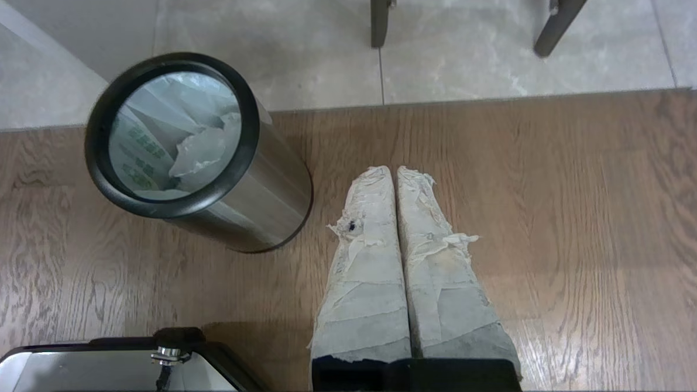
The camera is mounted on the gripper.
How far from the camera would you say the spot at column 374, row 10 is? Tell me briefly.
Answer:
Along the camera's viewing axis, the spot at column 374, row 10 is 71.1 centimetres out.
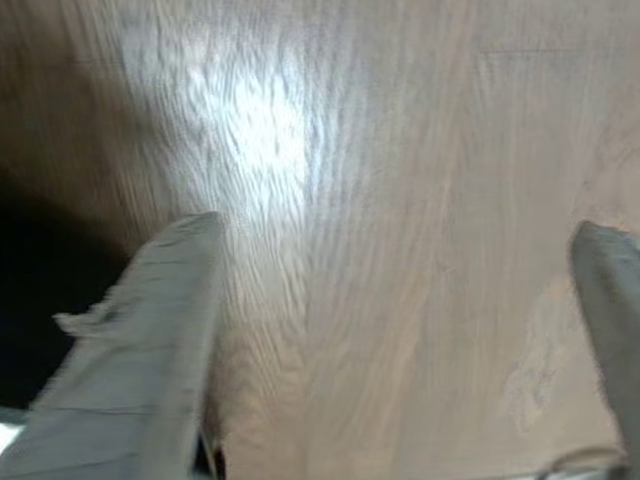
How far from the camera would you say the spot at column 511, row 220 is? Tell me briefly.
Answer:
Along the camera's viewing axis, the spot at column 511, row 220 is 60.2 centimetres out.
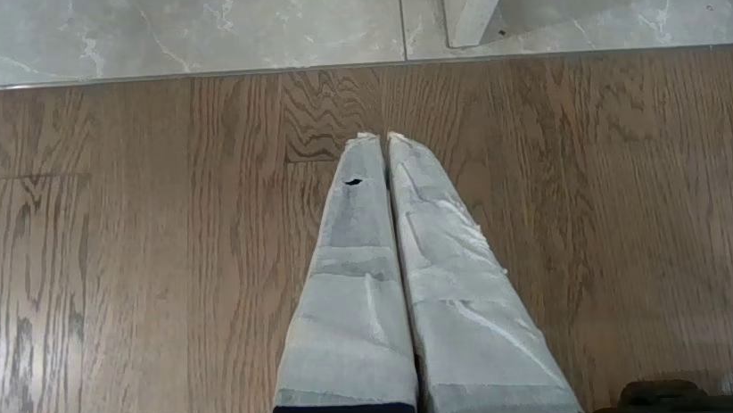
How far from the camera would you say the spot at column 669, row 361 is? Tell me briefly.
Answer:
Along the camera's viewing axis, the spot at column 669, row 361 is 72.3 centimetres out.
